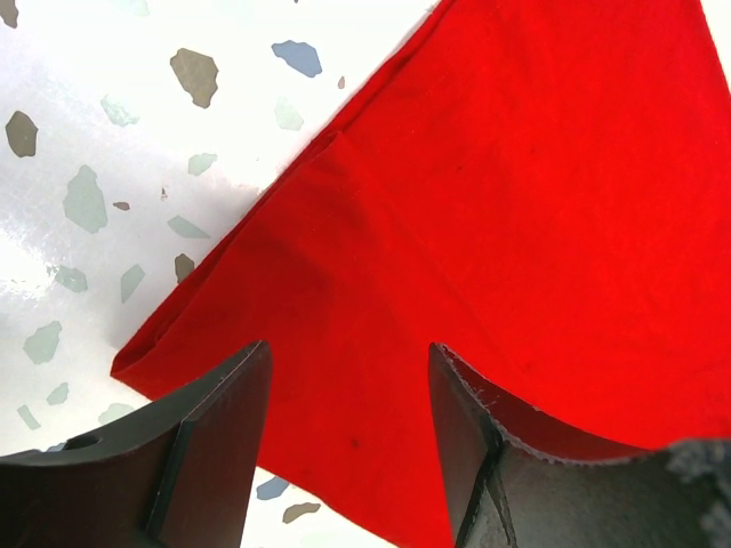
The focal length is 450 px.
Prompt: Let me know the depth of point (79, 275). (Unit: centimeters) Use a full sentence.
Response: Point (79, 275) sits 15.8 cm from the camera.

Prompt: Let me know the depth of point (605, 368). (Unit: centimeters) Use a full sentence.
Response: Point (605, 368) sits 28.5 cm from the camera.

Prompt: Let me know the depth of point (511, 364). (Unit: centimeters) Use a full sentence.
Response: Point (511, 364) sits 25.0 cm from the camera.

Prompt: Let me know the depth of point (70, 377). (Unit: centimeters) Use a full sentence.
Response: Point (70, 377) sits 16.5 cm from the camera.

